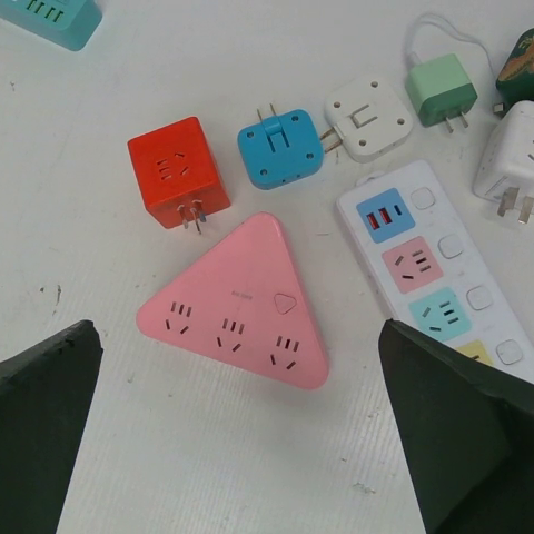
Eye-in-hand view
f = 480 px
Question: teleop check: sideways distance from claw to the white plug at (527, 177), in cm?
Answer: right by 19.7 cm

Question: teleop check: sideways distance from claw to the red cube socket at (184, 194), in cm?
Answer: left by 4.4 cm

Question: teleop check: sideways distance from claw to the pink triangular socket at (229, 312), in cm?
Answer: left by 1.0 cm

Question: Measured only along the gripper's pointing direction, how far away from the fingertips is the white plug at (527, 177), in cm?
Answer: 17.9 cm

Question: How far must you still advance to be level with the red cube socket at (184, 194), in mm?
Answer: 187 mm

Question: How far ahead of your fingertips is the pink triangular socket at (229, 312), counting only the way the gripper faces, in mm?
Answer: 122 mm

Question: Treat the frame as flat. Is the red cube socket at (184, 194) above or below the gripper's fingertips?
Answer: above

